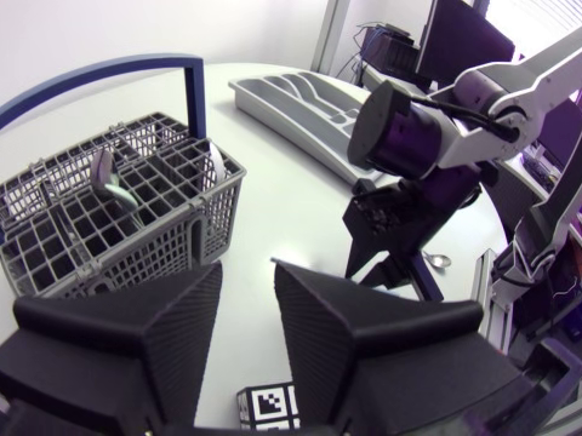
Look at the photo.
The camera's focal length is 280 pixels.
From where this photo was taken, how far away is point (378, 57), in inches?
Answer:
About 45 inches.
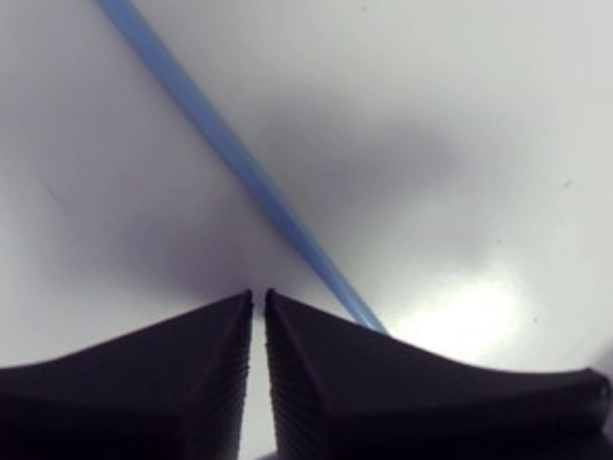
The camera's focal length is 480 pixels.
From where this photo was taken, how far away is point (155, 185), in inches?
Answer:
About 5 inches.
